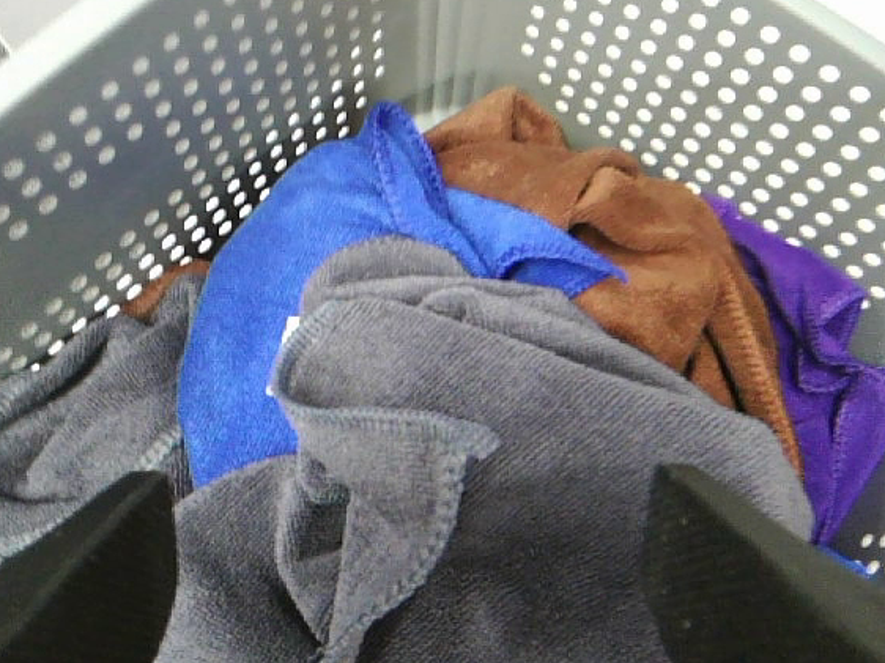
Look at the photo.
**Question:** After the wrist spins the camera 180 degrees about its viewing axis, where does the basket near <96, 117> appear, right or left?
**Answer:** right

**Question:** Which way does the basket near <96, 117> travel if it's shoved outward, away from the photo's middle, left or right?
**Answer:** left

